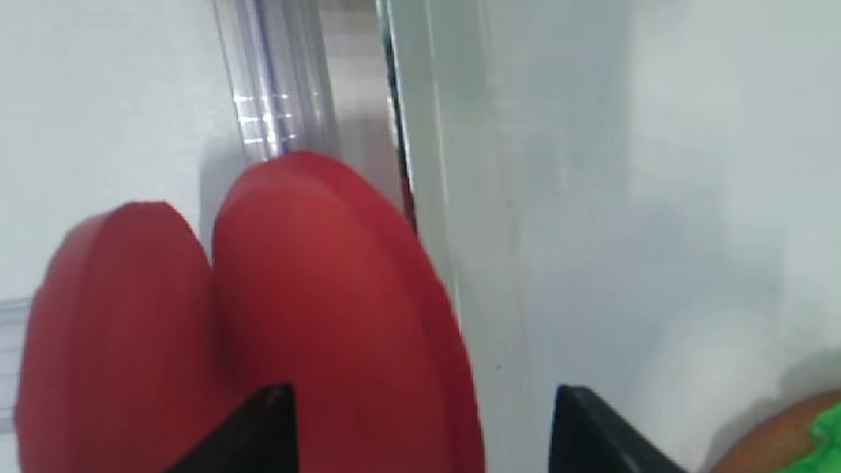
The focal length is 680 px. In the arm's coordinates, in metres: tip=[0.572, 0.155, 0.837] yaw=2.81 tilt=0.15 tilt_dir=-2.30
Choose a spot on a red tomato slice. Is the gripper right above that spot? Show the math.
Red tomato slice: at (327, 317)
Where the gripper would land: (424, 412)
Gap right in the picture ~ -0.017 m
Gap up in the picture ~ 0.021 m
Picture right, in the arm's axes = (cos(yaw), sin(yaw)) = (cos(2.81), sin(2.81)) = (-0.946, 0.326)
Picture up, in the arm's axes = (-sin(yaw), cos(yaw)) = (-0.326, -0.946)
Move = gap right * picture right + gap up * picture up = -0.017 * (-0.946, 0.326) + 0.021 * (-0.326, -0.946) = (0.009, -0.025) m
New position = tip + move = (0.572, 0.155) + (0.009, -0.025) = (0.581, 0.130) m
Distance to move = sqrt(0.009**2 + (-0.025)**2) = 0.027 m
Lined up (within 0.02 m)? 0.027 >= 0.02, so no
